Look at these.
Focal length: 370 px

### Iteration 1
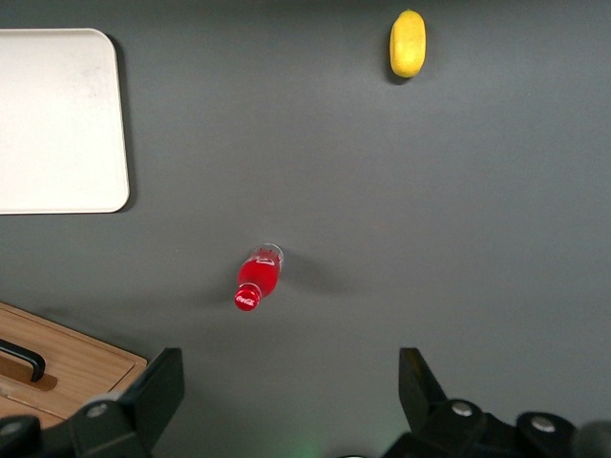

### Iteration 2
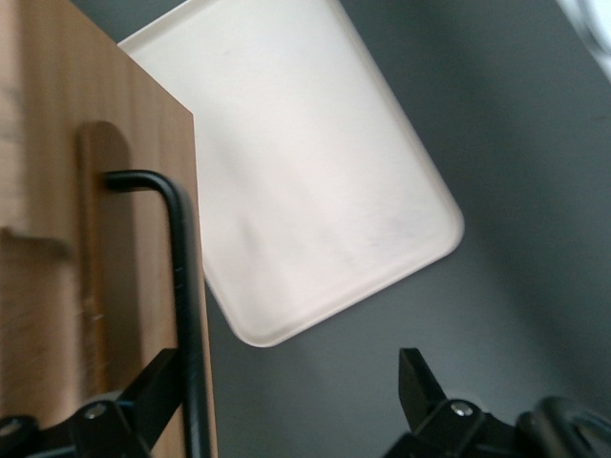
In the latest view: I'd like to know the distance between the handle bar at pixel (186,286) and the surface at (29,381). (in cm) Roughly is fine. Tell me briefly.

Around 6 centimeters, point to point.

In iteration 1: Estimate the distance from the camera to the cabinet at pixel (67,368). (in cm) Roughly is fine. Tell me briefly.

54 centimeters or so.

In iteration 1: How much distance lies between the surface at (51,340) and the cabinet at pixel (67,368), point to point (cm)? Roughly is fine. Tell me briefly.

Somewhere around 7 centimeters.

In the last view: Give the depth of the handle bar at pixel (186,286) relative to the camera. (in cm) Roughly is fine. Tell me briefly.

Depth: 14 centimeters.

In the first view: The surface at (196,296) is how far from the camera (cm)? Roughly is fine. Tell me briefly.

It's about 62 centimeters away.

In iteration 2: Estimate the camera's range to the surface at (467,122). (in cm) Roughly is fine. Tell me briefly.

Depth: 40 centimeters.

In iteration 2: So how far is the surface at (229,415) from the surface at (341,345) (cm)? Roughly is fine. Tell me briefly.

~15 centimeters

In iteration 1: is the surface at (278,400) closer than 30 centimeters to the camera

no

